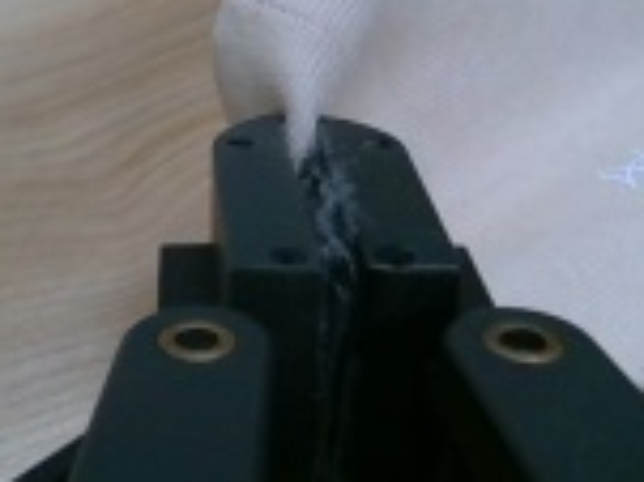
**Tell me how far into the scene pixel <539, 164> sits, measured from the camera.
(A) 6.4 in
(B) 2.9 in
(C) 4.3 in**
(A) 6.4 in

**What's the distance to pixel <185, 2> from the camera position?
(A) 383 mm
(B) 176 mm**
(B) 176 mm

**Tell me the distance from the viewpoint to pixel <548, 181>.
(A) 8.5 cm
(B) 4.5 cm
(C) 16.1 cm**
(C) 16.1 cm

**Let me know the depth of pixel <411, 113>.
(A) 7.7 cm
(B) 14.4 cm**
(B) 14.4 cm

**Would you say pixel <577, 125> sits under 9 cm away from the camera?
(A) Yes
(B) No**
(B) No

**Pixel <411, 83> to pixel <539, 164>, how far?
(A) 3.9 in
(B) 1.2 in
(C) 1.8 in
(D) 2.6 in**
(B) 1.2 in

